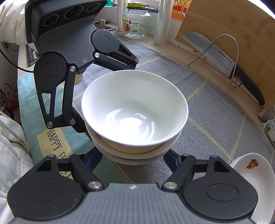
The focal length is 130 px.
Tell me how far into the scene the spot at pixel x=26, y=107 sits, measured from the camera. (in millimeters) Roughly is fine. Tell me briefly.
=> Approximately 226 mm.
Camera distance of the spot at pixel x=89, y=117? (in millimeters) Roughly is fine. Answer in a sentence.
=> It's about 114 mm away.
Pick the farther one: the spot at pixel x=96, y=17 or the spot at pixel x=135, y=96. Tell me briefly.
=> Looks like the spot at pixel x=96, y=17.
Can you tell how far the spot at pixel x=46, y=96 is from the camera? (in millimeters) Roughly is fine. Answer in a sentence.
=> The depth is 238 mm.
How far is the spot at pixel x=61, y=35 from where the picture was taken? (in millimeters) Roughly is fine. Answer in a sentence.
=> It's roughly 115 mm from the lens.
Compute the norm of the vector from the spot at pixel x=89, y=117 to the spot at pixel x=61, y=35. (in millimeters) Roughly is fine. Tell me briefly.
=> Roughly 112 mm in a straight line.
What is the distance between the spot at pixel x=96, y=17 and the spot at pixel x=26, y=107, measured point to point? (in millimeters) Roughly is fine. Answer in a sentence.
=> I get 788 mm.
